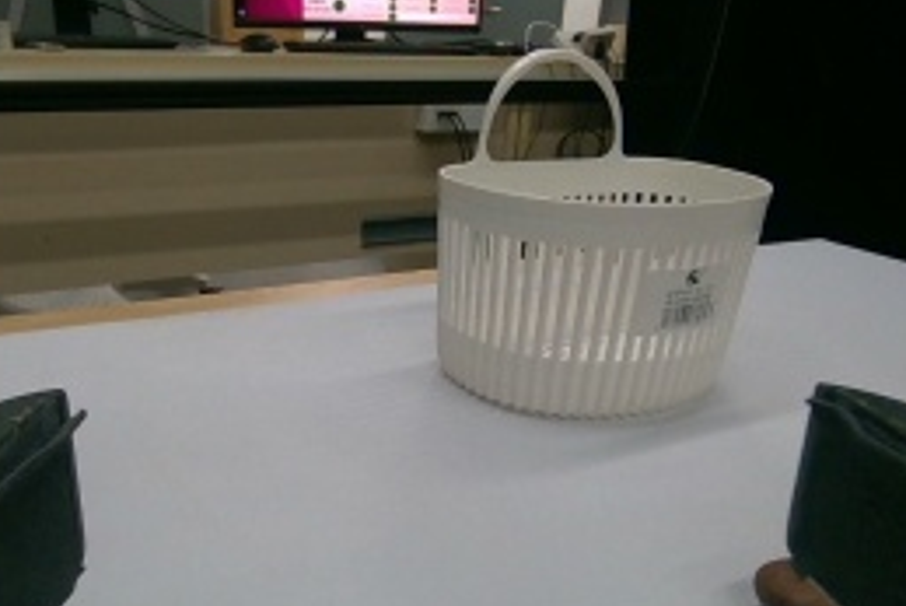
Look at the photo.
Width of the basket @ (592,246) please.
About 14.4 cm

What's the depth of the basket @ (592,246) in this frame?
About 31.1 cm

